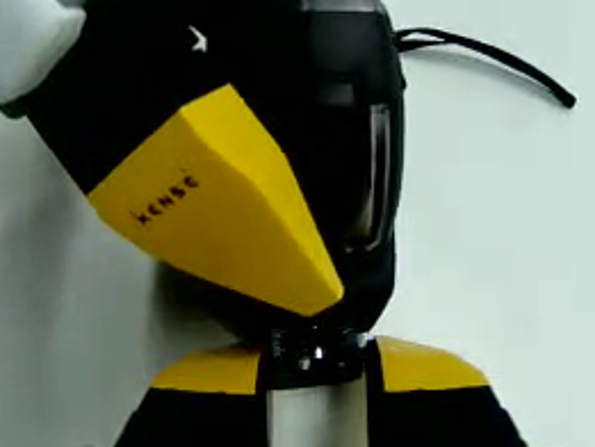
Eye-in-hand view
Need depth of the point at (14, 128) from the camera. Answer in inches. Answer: Approximately 7.4 in.
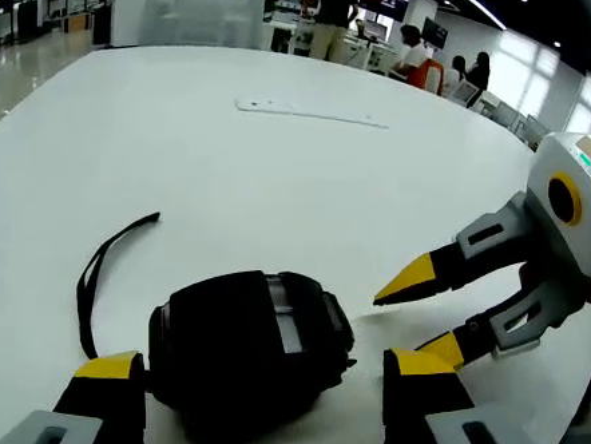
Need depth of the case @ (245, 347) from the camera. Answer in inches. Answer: Approximately 3.1 in.
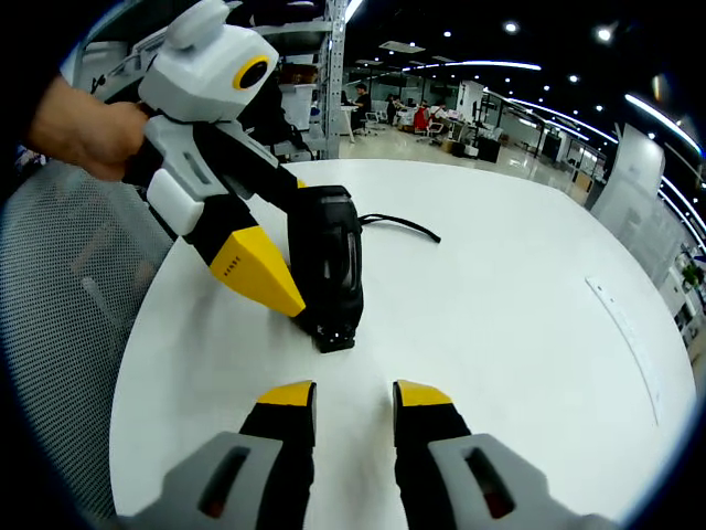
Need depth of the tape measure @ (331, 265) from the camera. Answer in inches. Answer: Approximately 5.3 in.
